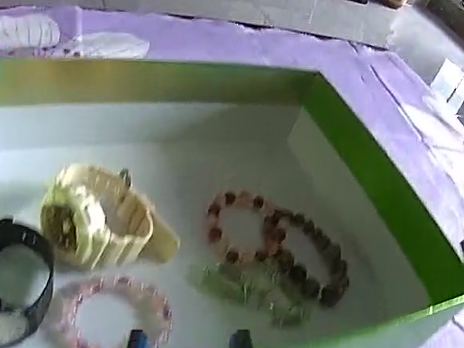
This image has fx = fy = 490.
From this photo, how wide is the cream watch located at (97, 223)?
6.6 cm
Seen from the camera, which is farther off, the cream watch located at (97, 223) or the black watch located at (0, 323)?
the cream watch
Please determine how far apart the black watch located at (0, 323) and the green box located at (0, 98) are.
14.4 cm
